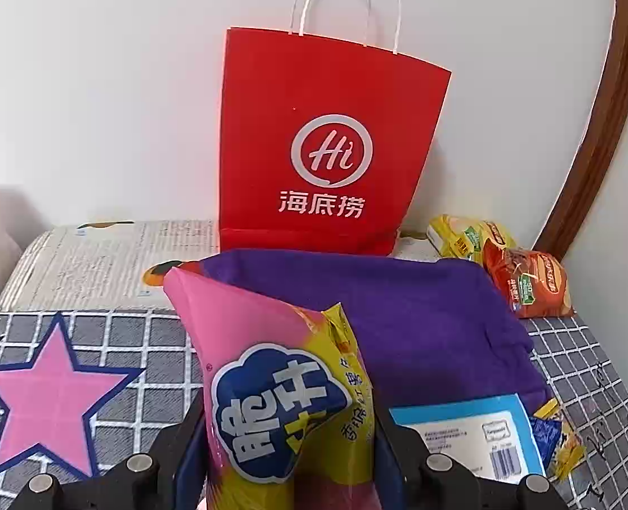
<question>which of the spot at (162, 135) and the spot at (449, 446) does the camera see from farther away
Reply in plain English.</question>
<answer>The spot at (162, 135) is the farther one.</answer>
<question>which of the spot at (561, 317) and the spot at (442, 372) does the camera see from farther away
Reply in plain English.</question>
<answer>The spot at (561, 317) is the farther one.</answer>
<question>dist the spot at (449, 446) to the spot at (93, 107) (millimeters)? Reply in plain English.</question>
<answer>Approximately 521 millimetres.</answer>
<question>depth of the spot at (93, 107)
In millimeters, please. Reply in plain English.</question>
<answer>It's about 350 millimetres away.</answer>
<question>Looking at this photo, what's the depth of the spot at (166, 67) (millimeters)? Reply in plain English.</question>
<answer>About 350 millimetres from the camera.</answer>
<question>What's the distance between the spot at (442, 372) and the spot at (162, 135) (millimeters)? Reply in plain English.</question>
<answer>Just about 438 millimetres.</answer>
